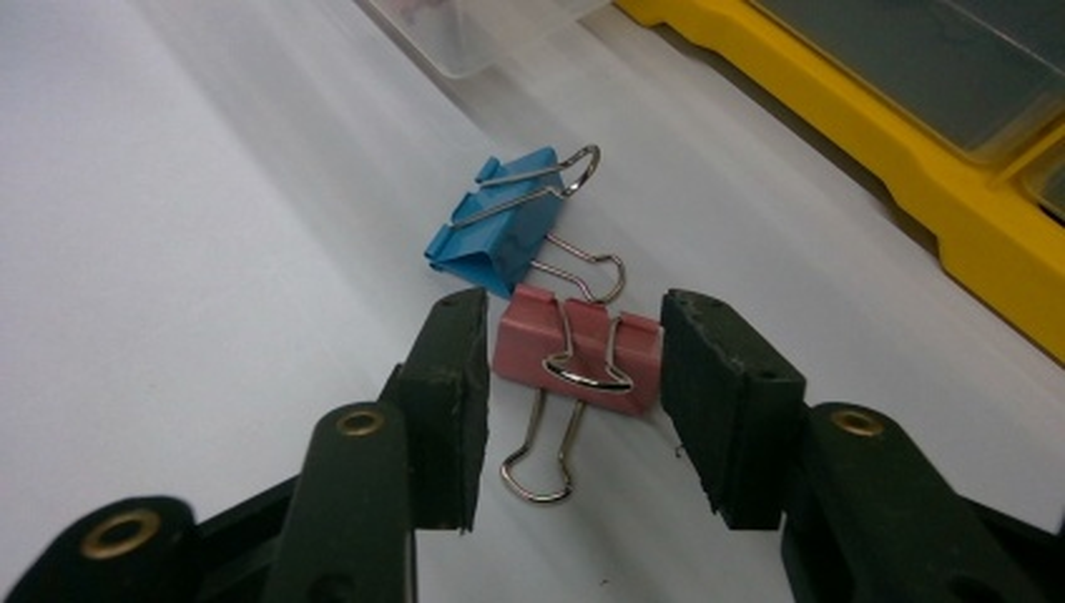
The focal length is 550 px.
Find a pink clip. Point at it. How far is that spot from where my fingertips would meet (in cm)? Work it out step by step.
Where the fingertips would meet: at (574, 332), depth: about 11.2 cm
Pink clip: at (596, 365), depth: about 13.5 cm
Ahead = object depth - fingertip depth = 13.5 - 11.2 = 2.3 cm
Right of the fingertips: about 0.7 cm
Down from the fingertips: about 1.0 cm
Distance = sqrt(ahead^2 + right^2 + down^2) = sqrt(2.3^2 + 0.7^2 + 1.0^2) = 2.6 cm
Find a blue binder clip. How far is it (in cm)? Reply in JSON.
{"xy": [483, 247], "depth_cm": 14.4}
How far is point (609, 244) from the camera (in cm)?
17.1
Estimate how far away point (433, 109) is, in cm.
19.2
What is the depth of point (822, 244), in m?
0.177
